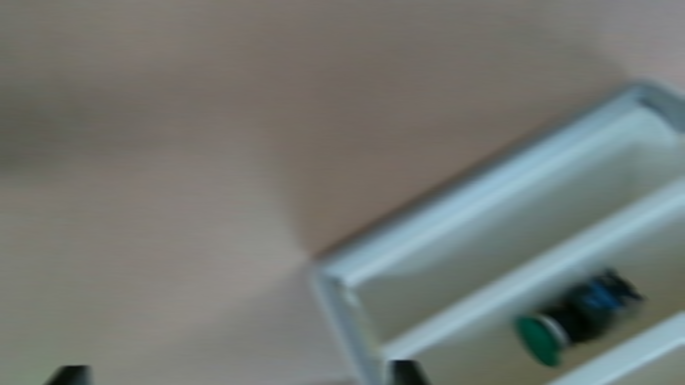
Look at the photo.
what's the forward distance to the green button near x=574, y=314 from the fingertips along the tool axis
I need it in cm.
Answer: About 18.9 cm.
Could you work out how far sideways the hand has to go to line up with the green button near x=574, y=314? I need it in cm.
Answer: 22.1 cm right, approximately.
